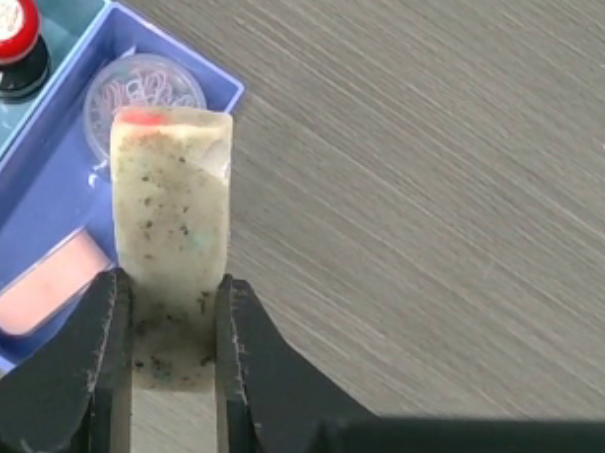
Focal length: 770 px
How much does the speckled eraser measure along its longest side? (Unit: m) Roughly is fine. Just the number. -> 0.05
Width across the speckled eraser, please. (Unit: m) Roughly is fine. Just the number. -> 0.02
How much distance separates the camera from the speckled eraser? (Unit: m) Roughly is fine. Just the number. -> 0.13
